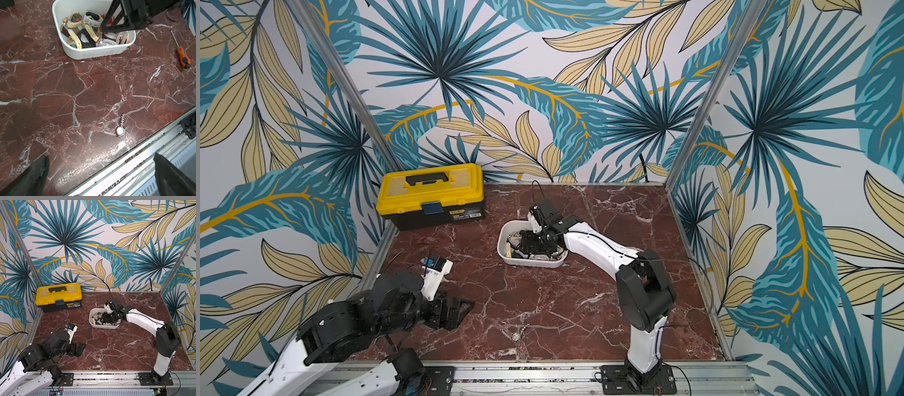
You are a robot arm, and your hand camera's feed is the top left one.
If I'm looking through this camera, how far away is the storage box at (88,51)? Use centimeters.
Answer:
30.0 centimeters
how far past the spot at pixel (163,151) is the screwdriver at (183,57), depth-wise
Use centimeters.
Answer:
11.0 centimeters
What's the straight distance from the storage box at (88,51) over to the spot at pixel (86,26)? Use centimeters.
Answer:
9.5 centimeters
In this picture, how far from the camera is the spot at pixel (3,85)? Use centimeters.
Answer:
28.3 centimeters
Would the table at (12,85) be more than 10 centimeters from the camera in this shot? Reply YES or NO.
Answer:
YES
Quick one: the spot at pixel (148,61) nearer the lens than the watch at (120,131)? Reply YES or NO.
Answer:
NO
